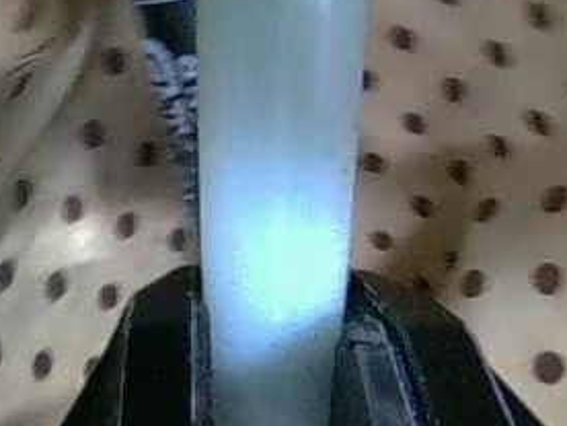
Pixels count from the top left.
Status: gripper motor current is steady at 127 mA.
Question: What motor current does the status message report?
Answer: 127 mA

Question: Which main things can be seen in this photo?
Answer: A pale glowing bar, black gripper jaws, a spotted surface

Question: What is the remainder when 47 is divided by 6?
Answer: The remainder is 5.

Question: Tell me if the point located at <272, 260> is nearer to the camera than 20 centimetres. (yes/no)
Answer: Yes

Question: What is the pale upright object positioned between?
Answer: The two black gripper jaws

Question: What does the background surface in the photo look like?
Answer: It is a pale tan or cream surface covered with dark spots.

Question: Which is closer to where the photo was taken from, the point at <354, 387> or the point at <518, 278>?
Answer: The point at <354, 387>

